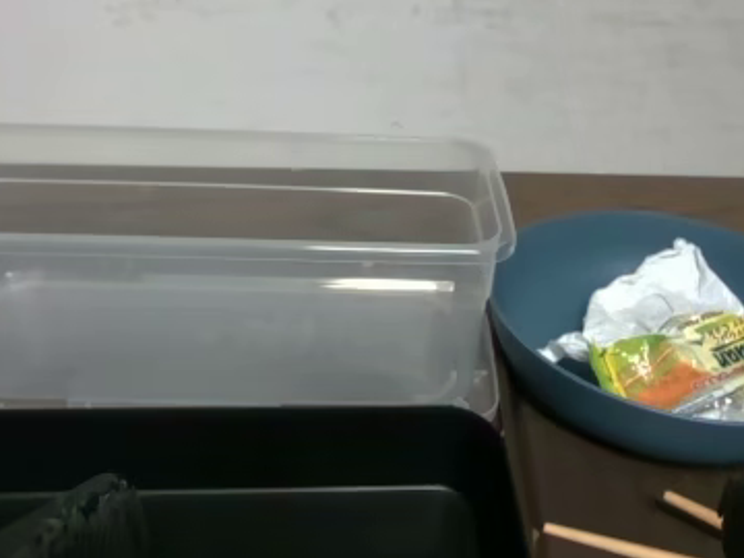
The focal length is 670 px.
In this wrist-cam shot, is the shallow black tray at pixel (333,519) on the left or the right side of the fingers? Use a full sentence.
In the photo, the shallow black tray is found to the left of the gripper.
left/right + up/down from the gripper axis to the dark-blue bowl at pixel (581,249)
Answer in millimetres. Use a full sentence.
The in-plane displacement from the gripper axis to the dark-blue bowl at pixel (581,249) amounts to 101mm right and 111mm down.
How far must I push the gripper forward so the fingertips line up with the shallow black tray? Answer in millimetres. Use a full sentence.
The forward offset of the shallow black tray from the gripper's fingertips along the tool axis is 141mm.
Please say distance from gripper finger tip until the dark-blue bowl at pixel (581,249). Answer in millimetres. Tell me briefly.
Straight-line range from the fingertips to the dark-blue bowl: 366mm.
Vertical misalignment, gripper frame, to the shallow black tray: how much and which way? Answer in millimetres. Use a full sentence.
The up/down offset of the shallow black tray from the tool axis, in the end effector's frame, is 151mm down.
